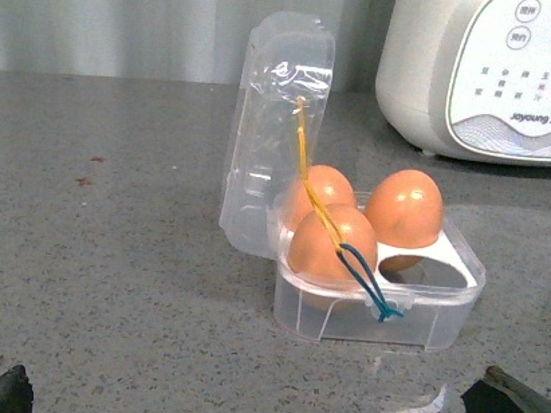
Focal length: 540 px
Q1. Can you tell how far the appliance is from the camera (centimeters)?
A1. About 41.4 cm

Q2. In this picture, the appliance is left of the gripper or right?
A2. Right

